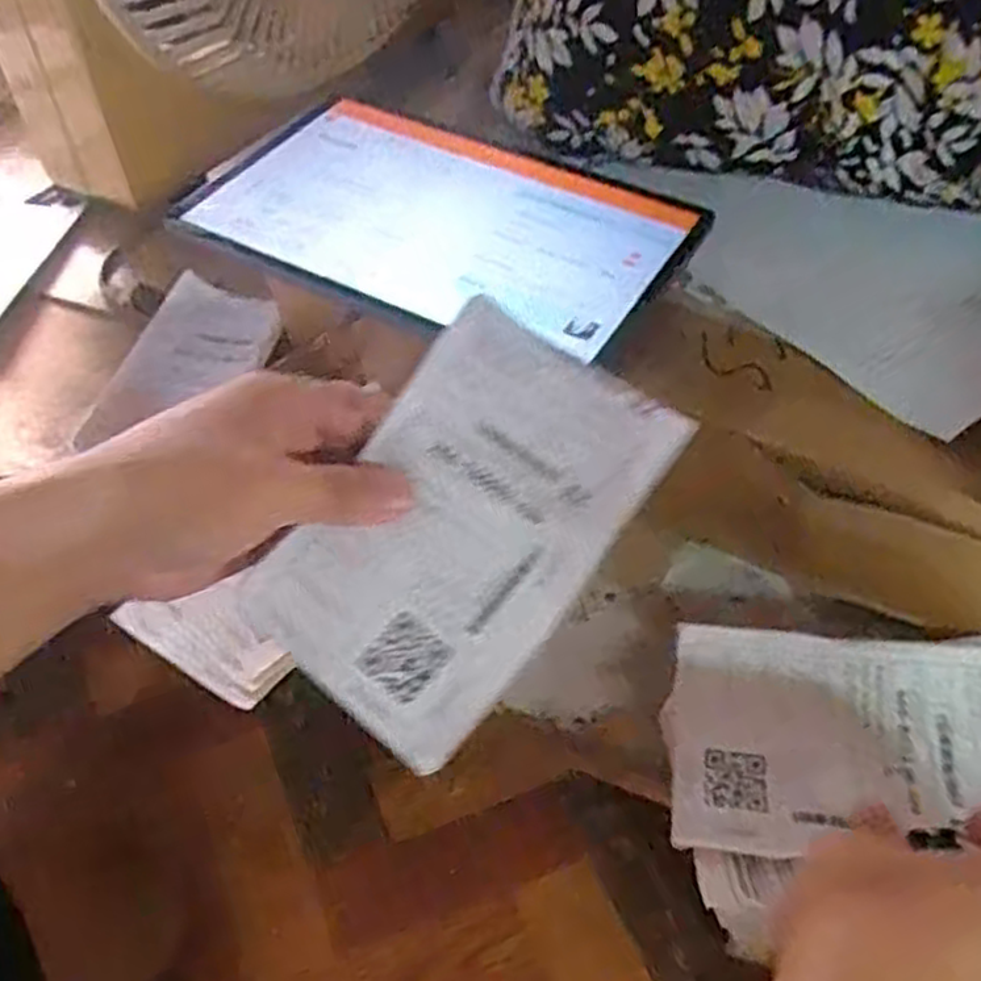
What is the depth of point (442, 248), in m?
0.480
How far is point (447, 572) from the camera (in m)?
0.324
